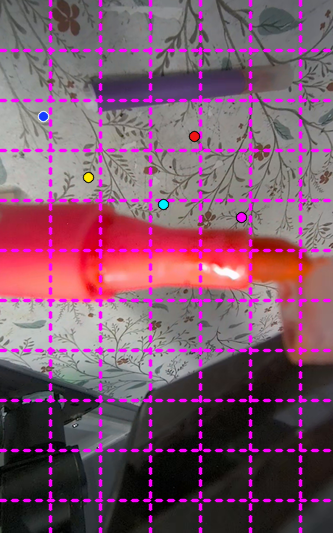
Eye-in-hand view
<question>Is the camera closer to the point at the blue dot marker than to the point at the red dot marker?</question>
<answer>Yes.</answer>
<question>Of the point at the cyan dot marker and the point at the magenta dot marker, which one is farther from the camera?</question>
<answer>The point at the magenta dot marker.</answer>
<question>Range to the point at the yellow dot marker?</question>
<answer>Approximately 209 mm.</answer>
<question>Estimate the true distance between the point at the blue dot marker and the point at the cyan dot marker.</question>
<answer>Approximately 108 mm.</answer>
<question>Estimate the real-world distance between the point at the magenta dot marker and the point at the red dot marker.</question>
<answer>Approximately 105 mm.</answer>
